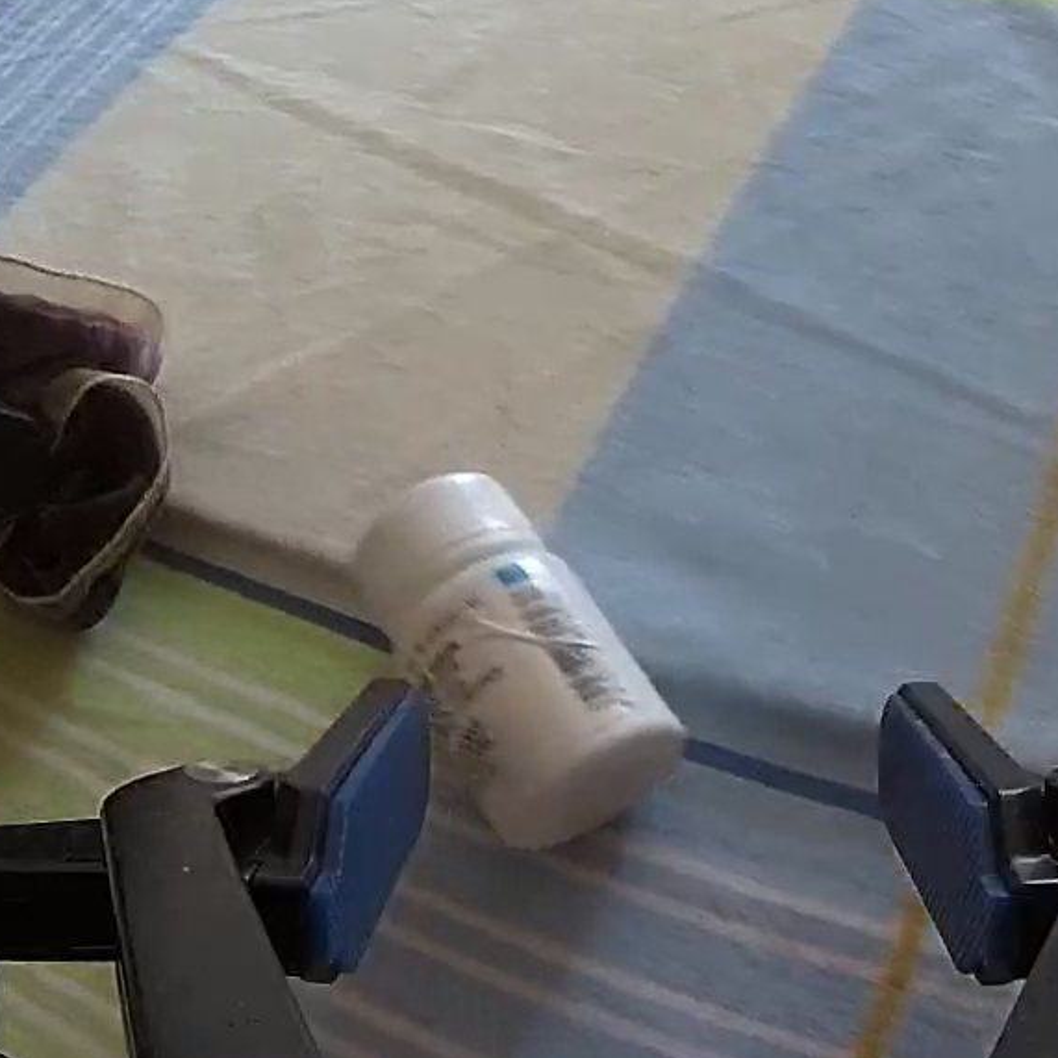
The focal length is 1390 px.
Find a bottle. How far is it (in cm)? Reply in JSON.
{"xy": [525, 660], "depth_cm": 14.9}
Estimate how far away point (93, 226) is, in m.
0.258
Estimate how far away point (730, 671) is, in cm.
18.6
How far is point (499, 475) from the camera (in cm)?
21.0
